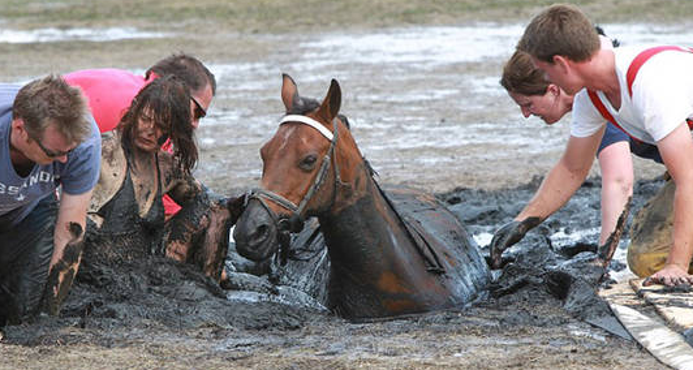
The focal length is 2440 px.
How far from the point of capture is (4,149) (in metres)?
11.3

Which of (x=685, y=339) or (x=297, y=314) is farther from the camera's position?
(x=297, y=314)

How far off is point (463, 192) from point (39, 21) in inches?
869

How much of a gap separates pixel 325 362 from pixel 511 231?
364 cm

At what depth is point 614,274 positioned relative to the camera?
15394mm

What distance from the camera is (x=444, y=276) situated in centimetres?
1368

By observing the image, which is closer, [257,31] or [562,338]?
[562,338]

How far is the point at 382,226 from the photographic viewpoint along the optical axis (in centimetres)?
1295

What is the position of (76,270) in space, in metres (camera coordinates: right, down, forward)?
(-1.37, 0.43, 12.33)

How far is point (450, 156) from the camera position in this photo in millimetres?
23140

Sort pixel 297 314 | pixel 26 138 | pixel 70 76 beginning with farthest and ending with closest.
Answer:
pixel 70 76
pixel 297 314
pixel 26 138

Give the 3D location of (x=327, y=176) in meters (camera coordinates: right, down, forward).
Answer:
(-0.09, -0.04, 12.27)

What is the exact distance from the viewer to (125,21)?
41284mm

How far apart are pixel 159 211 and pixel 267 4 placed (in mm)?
29294

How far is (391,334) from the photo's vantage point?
39.1 feet

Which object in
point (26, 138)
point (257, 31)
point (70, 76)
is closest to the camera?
point (26, 138)

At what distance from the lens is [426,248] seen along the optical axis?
44.6 ft

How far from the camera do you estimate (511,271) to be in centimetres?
1490

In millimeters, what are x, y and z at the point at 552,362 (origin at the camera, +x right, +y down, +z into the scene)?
(892, 768, 10570)

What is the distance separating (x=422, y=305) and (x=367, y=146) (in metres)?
10.7

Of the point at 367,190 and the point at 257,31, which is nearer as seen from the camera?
the point at 367,190

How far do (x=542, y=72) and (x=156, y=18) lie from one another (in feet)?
93.4

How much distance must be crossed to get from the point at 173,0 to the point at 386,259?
106 feet
